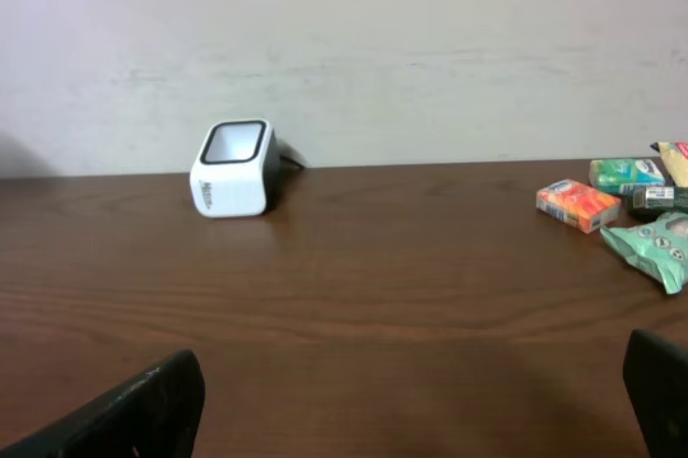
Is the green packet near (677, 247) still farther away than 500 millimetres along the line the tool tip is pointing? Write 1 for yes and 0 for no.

0

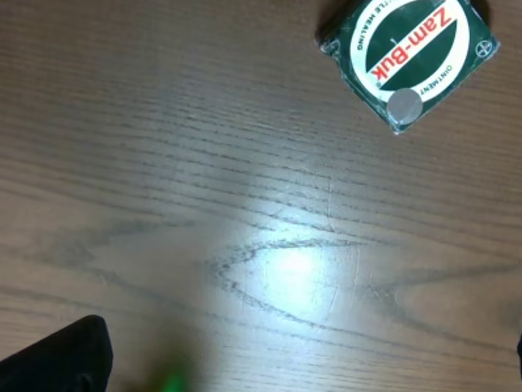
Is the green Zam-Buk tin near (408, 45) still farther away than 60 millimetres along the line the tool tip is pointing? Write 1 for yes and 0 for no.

1

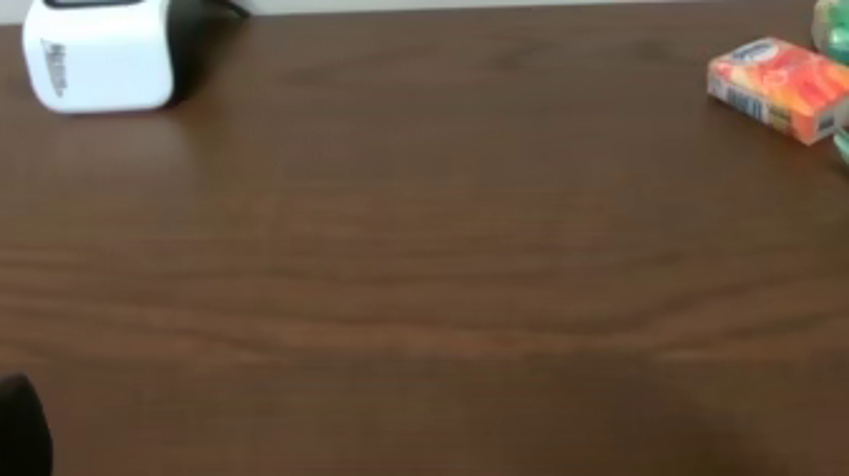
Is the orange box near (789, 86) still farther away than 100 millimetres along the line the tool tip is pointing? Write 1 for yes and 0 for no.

1

